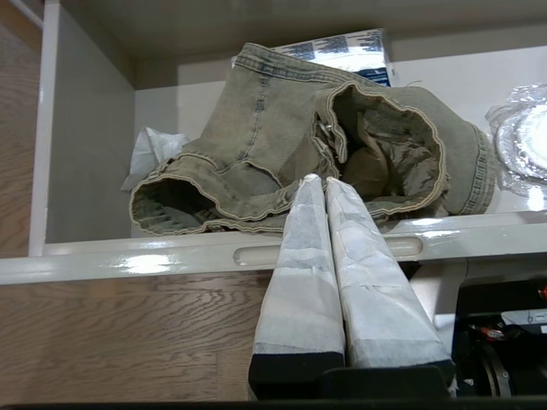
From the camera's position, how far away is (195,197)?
365 millimetres

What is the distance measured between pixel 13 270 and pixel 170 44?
0.33 metres

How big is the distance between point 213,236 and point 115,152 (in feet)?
0.76

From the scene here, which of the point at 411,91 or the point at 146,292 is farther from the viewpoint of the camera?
the point at 146,292

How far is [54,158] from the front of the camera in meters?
0.36

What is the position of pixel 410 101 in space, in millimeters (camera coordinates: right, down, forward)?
(131, -99, 349)

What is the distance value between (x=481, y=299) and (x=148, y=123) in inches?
21.54

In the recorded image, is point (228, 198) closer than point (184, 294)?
Yes

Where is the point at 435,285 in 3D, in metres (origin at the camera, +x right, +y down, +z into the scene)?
(0.248, 0.123, 0.555)

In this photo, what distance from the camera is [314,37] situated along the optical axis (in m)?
0.49

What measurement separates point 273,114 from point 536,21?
0.37 meters

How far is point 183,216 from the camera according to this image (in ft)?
1.17

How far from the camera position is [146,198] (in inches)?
13.35

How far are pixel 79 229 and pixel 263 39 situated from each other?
322mm

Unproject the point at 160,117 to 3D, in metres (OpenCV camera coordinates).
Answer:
(-0.152, -0.119, 0.509)

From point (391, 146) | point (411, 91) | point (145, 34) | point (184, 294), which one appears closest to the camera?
point (391, 146)

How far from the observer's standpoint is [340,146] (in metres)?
0.26

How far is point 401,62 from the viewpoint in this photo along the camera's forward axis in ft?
1.59

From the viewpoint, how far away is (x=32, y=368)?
88.1cm

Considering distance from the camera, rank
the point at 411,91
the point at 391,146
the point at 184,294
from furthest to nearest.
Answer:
the point at 184,294
the point at 411,91
the point at 391,146

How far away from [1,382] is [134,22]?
90.5cm

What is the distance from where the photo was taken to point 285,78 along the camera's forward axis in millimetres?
444

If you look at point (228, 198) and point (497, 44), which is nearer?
point (228, 198)
